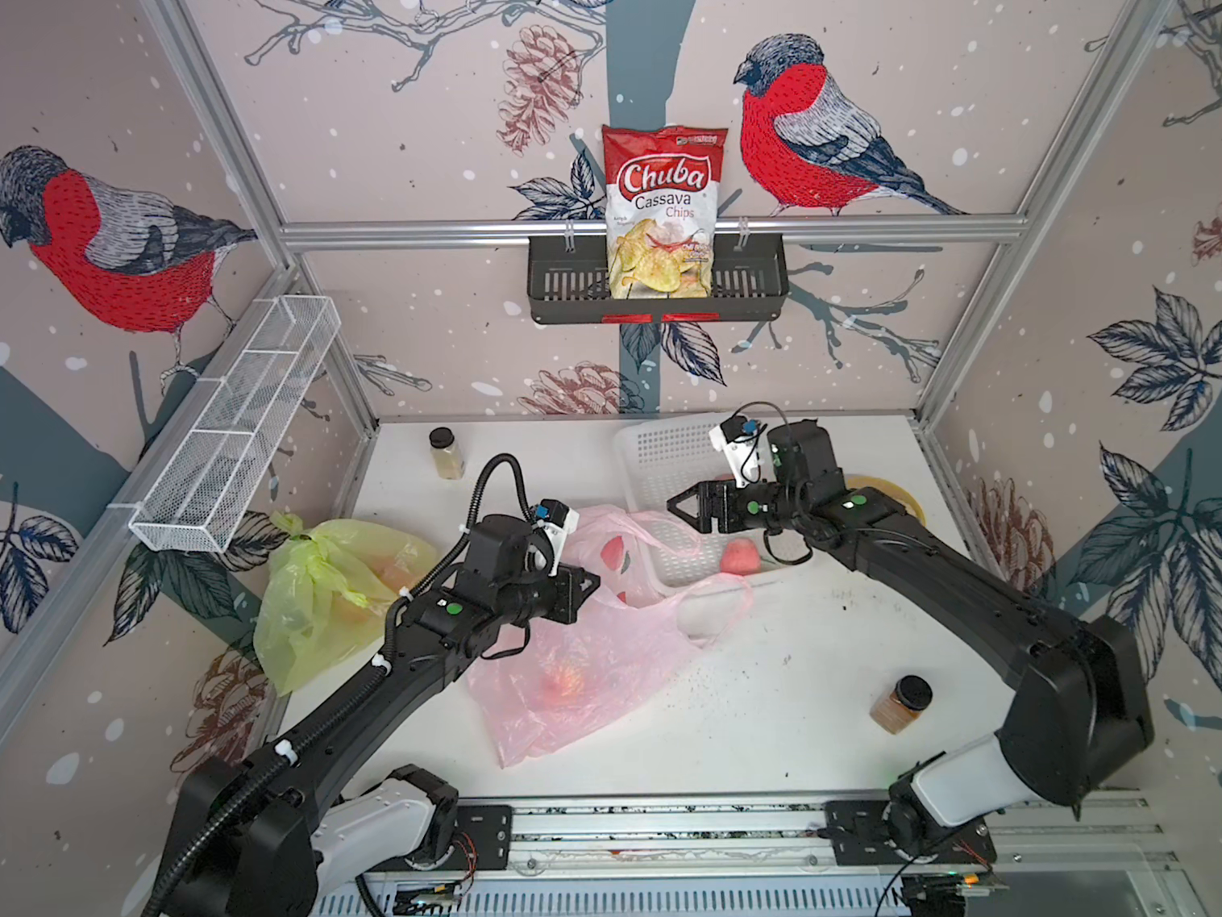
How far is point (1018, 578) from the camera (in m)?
1.008
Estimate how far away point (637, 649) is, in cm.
82.5
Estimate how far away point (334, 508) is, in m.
1.157
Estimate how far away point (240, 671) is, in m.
0.870
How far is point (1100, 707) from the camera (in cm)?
46.4
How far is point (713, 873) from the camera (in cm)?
72.4
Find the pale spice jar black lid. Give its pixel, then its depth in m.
(442, 438), 1.068 m
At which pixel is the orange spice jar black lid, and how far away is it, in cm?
(914, 694), 75.7 cm
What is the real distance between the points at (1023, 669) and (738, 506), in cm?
34.5
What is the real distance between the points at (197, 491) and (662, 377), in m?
0.815
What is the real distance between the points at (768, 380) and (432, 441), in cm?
68.7
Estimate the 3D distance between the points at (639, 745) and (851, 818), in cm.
28.6
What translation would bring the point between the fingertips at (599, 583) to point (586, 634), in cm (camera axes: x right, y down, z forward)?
-1.9, 7.6, 2.0
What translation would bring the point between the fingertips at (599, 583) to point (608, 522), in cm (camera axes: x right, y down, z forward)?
1.1, -7.8, 6.5
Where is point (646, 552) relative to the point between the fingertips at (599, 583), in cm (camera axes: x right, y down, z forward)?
7.0, -2.9, 9.8
